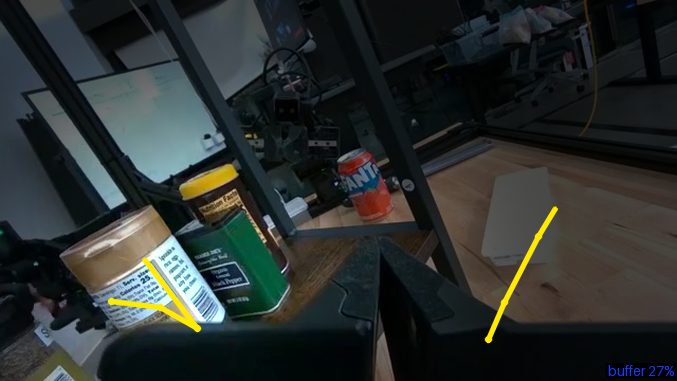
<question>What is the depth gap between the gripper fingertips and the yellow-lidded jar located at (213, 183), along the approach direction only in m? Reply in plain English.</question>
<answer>Along the tool axis, the yellow-lidded jar located at (213, 183) sits beyond the tool tip by 0.162 m.</answer>
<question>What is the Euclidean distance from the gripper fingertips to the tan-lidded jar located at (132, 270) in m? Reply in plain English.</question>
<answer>The separation between the fingertips and the tan-lidded jar located at (132, 270) measures 0.165 m.</answer>
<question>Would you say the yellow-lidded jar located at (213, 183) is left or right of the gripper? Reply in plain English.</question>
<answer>To reach the yellow-lidded jar located at (213, 183), the hand has to go left.</answer>
